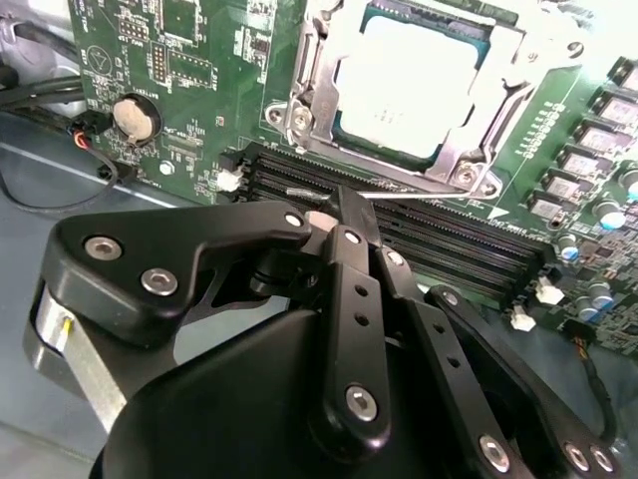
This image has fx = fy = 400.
- What's farther from the viewpoint: the cpu seen at column 409, row 80 or the spot at pixel column 216, row 176?
(A) the cpu seen at column 409, row 80 (B) the spot at pixel column 216, row 176
- B
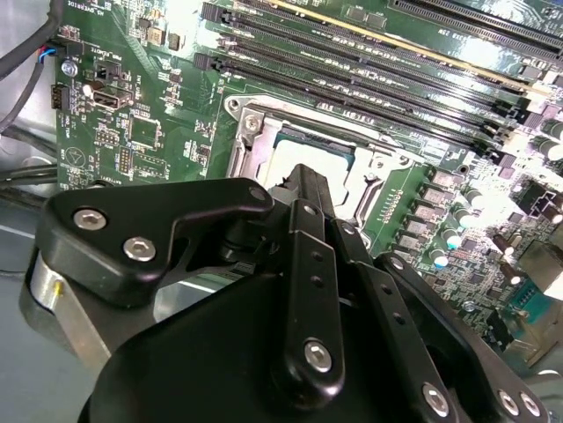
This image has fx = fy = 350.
- What's farther from the viewpoint: the cpu seen at column 310, row 152 or the spot at pixel column 61, row 182?
(A) the cpu seen at column 310, row 152 (B) the spot at pixel column 61, row 182
- B
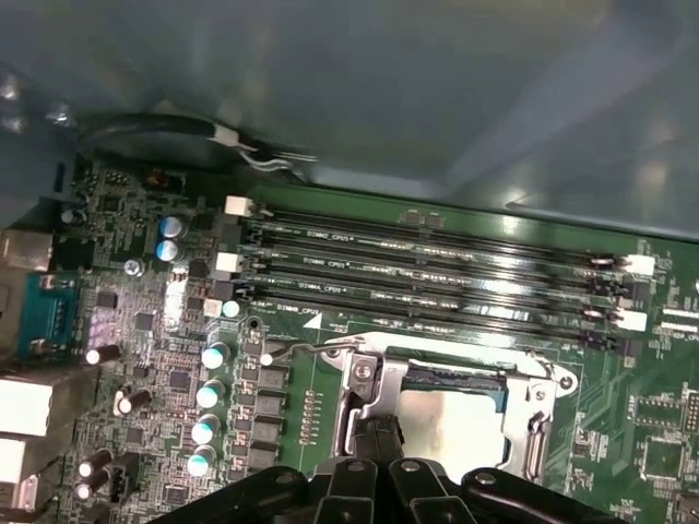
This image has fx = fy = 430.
- What's farther from the viewpoint: the cpu seen at column 454, row 420 or the spot at pixel column 50, row 122?
(A) the cpu seen at column 454, row 420 (B) the spot at pixel column 50, row 122
- A
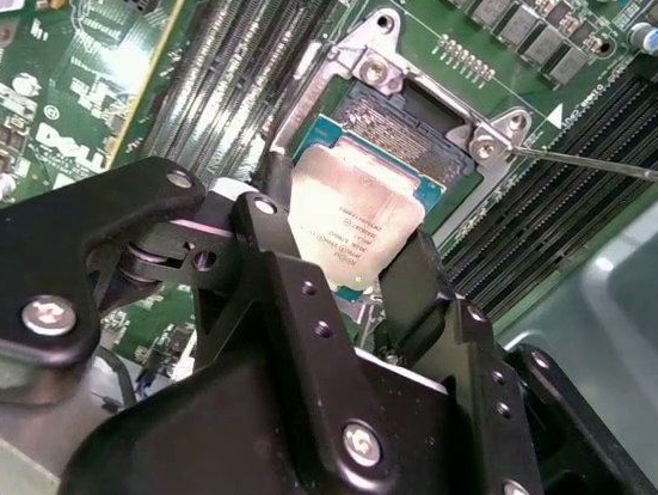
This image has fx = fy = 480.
- What's farther from the viewpoint: the open socket seen at column 397, row 114 or the spot at pixel column 157, row 408?
(A) the open socket seen at column 397, row 114 (B) the spot at pixel column 157, row 408
- A
